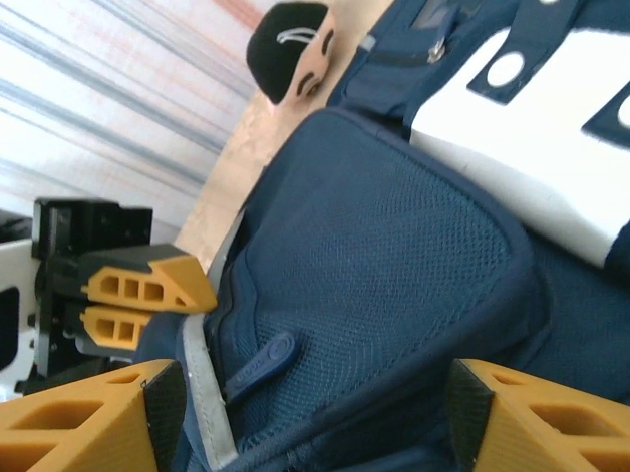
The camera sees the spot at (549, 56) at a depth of 13.3 centimeters.
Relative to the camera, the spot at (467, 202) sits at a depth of 11.6 centimeters.
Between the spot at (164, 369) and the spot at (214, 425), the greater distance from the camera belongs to the spot at (214, 425).
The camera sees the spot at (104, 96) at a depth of 63.6 centimeters.
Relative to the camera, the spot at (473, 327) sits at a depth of 9.5 centimeters.
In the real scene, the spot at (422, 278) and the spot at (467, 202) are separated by 2.6 centimeters, point to point.
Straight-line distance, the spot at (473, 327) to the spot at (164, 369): 7.2 centimeters.
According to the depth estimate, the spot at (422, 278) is 11.5 centimeters from the camera.
